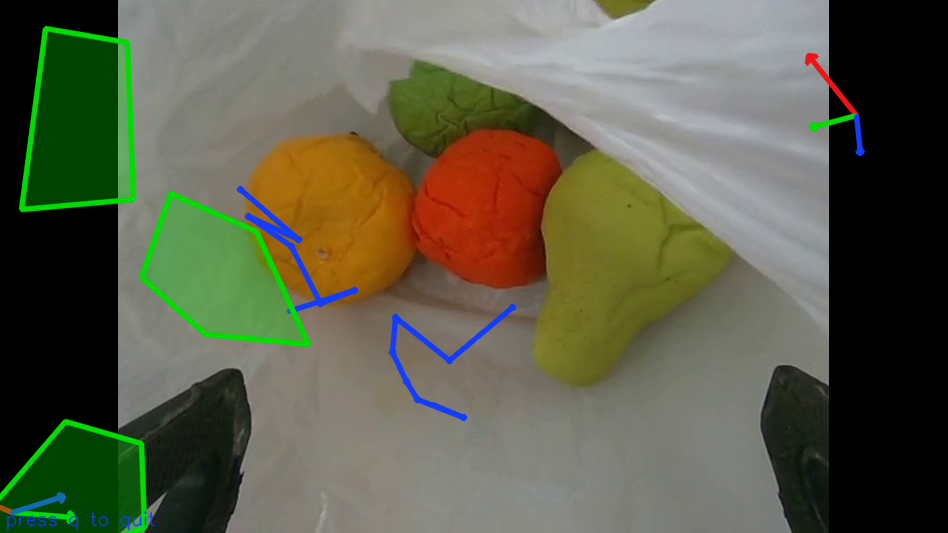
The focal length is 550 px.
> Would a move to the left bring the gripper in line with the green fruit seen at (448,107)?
yep
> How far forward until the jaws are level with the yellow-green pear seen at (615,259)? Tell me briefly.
Estimated 6.8 cm.
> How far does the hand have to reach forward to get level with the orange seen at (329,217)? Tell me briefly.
That'd be 11.7 cm.
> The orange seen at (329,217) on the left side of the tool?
yep
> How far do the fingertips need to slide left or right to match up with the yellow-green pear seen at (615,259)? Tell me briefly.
Maybe 3.2 cm right.
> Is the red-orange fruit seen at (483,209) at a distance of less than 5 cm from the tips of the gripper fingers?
nope
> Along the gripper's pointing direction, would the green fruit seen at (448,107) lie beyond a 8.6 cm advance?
yep
